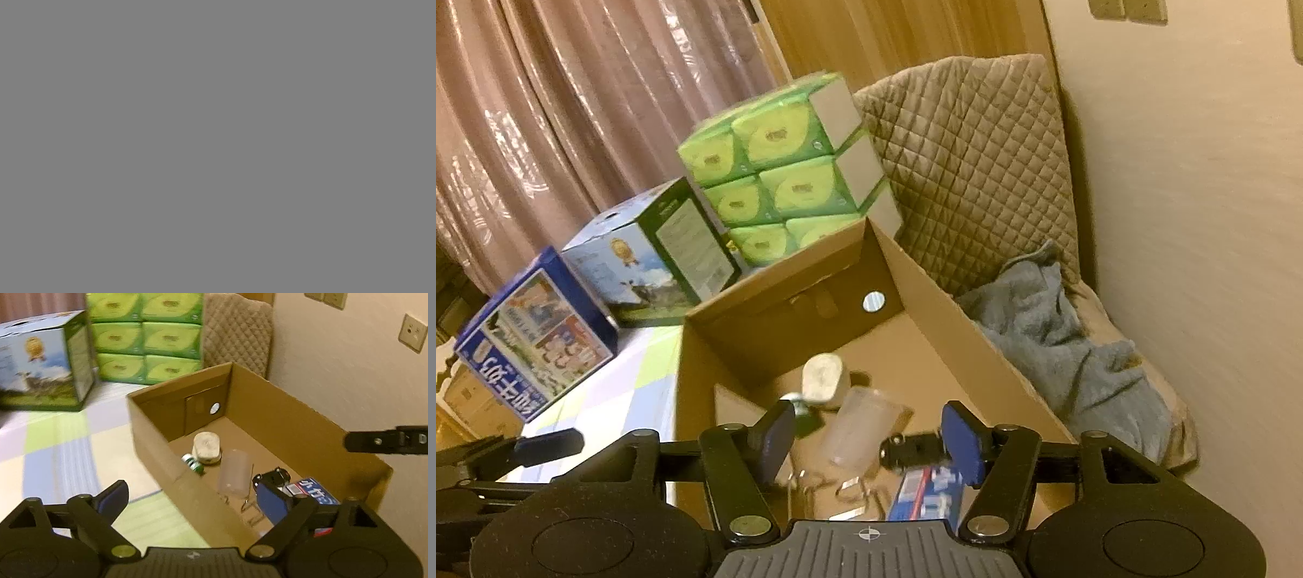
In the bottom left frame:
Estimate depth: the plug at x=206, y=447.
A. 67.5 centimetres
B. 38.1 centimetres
B. 38.1 centimetres
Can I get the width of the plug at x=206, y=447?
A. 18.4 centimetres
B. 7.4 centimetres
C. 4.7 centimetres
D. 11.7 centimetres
C. 4.7 centimetres
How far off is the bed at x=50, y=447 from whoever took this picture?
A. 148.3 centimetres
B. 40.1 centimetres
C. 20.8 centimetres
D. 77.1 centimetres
B. 40.1 centimetres
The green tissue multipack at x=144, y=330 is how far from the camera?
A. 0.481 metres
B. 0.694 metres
A. 0.481 metres
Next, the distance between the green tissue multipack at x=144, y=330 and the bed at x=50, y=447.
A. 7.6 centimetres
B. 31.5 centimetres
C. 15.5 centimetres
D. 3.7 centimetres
B. 31.5 centimetres
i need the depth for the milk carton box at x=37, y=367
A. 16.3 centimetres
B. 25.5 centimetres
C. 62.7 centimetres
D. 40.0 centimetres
D. 40.0 centimetres
